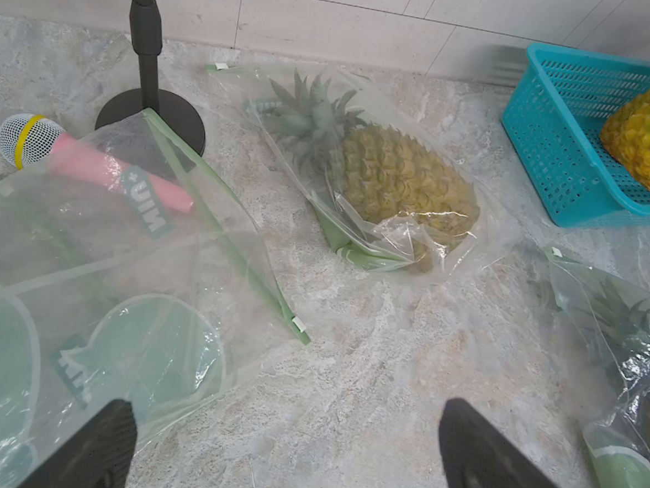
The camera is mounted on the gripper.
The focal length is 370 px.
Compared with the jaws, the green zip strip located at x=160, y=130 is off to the left.
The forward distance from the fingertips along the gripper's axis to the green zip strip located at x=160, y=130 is 11.5 in.
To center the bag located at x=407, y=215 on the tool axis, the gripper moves 3.9 in right and 2.5 in down.
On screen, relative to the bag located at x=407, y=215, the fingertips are lower.
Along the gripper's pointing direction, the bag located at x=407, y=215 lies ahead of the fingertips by 8.3 in.
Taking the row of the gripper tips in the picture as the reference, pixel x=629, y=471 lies below it.
